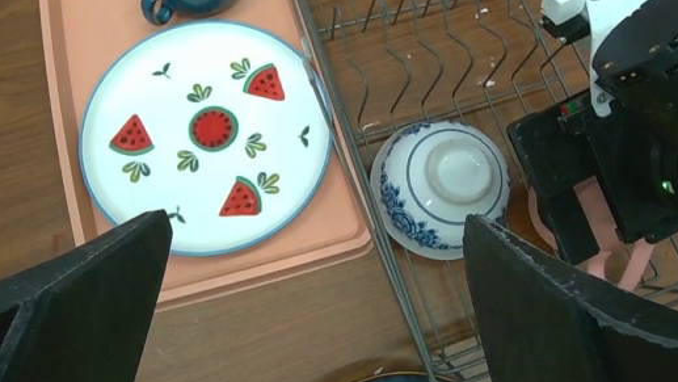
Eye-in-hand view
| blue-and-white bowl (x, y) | 442,188 |
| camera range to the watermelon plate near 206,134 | 0.43 m |
